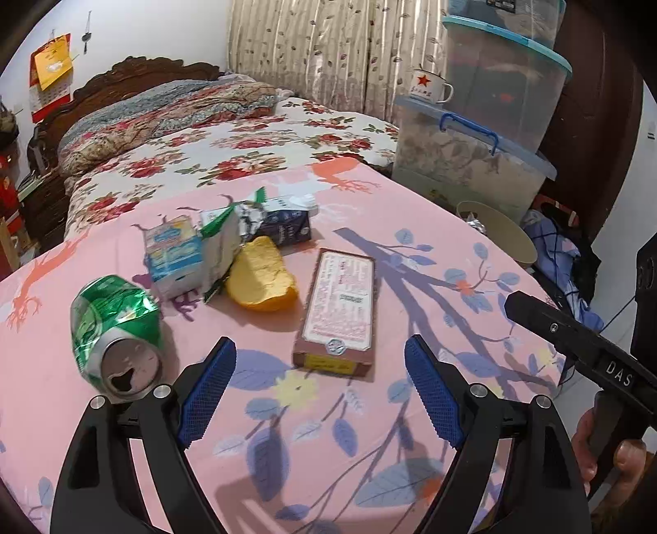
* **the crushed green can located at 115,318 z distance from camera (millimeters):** 155
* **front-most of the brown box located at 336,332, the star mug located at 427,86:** brown box
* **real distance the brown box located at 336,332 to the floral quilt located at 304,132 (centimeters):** 103.5
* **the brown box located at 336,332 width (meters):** 0.057
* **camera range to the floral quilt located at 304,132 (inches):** 38.3
